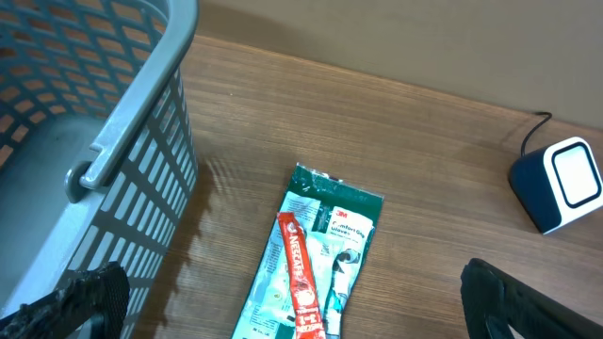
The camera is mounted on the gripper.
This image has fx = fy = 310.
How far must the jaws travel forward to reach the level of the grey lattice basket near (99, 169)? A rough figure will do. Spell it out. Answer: Six centimetres
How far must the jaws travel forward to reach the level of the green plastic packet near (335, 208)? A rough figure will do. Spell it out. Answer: Thirty centimetres
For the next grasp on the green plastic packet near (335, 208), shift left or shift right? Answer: Right
